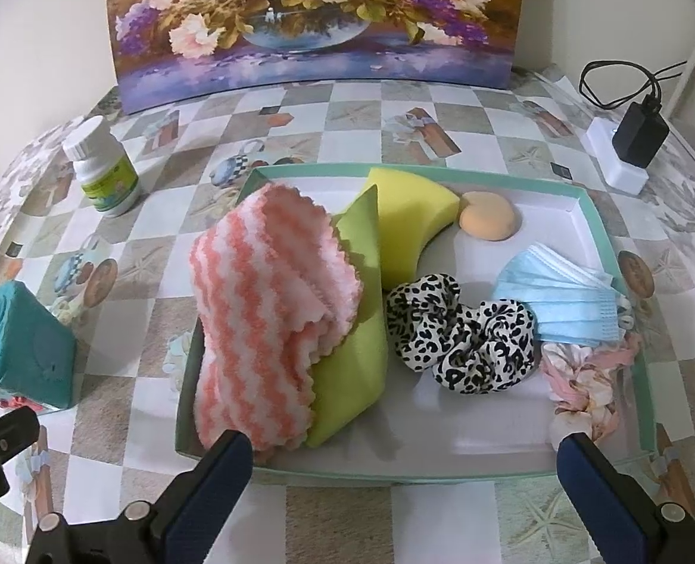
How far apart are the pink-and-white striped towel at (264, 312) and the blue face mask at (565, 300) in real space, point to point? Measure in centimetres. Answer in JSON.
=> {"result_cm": 17.6}
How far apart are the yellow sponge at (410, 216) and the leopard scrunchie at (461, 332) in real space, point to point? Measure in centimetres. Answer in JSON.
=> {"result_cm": 9.4}
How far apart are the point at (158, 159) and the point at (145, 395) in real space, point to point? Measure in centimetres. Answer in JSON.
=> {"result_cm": 29.0}
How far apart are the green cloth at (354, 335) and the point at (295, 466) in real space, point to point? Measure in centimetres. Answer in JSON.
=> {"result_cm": 8.6}
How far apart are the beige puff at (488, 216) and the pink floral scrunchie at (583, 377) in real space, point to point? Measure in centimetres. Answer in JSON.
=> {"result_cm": 14.2}
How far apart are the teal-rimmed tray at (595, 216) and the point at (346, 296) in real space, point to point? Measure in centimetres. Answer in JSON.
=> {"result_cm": 22.9}
